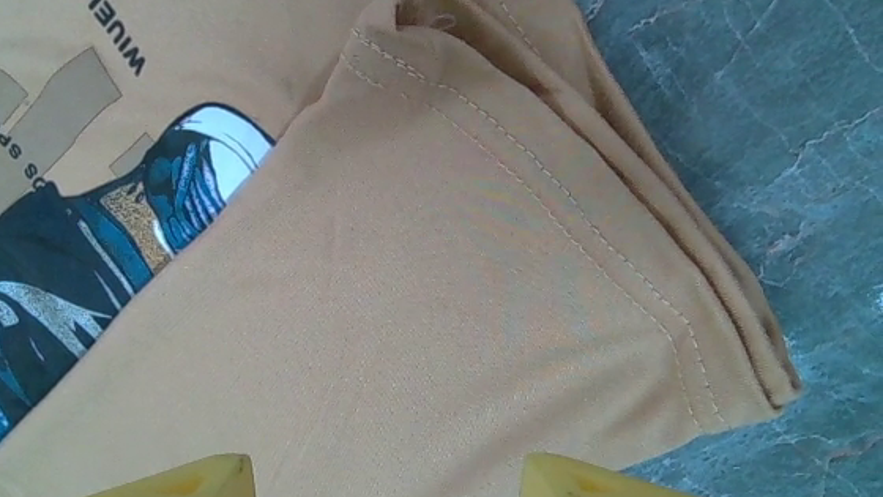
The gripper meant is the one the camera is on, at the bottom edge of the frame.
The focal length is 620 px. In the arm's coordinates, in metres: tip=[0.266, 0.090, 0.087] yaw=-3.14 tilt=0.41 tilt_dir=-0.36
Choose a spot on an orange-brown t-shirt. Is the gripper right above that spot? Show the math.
Orange-brown t-shirt: at (426, 272)
Spot straight below the gripper: (495, 307)
Offset right in the picture ≈ -0.018 m
Offset up in the picture ≈ 0.007 m
Picture right, in the arm's axes = (cos(yaw), sin(yaw)) = (cos(-3.14), sin(-3.14)) = (-1.000, -0.002)
Picture up, in the arm's axes = (-sin(yaw), cos(yaw)) = (0.002, -1.000)
Move = offset right × picture right + offset up × picture up = -0.018 × (-1.000, -0.002) + 0.007 × (0.002, -1.000) = (0.018, -0.007) m
New position = tip + move = (0.266, 0.090) + (0.018, -0.007) = (0.284, 0.083) m
Distance to move = √(0.018² + (-0.007)²) = 0.019 m
Lined up (within 0.02 m)? 0.019 < 0.02, so yes
